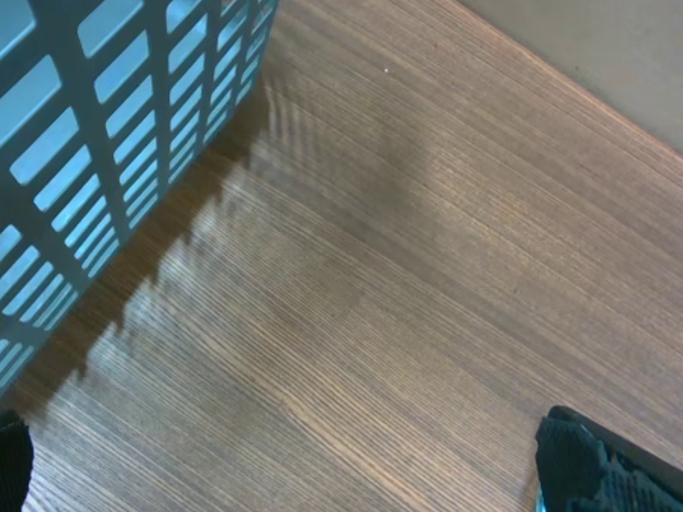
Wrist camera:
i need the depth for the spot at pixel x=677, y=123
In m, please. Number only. 0.448
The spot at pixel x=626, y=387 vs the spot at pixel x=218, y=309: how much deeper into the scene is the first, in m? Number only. 0.052
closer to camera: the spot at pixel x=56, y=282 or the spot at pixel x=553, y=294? spot at pixel x=56, y=282
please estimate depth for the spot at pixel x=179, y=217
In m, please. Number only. 0.342
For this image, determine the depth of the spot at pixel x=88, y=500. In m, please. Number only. 0.272
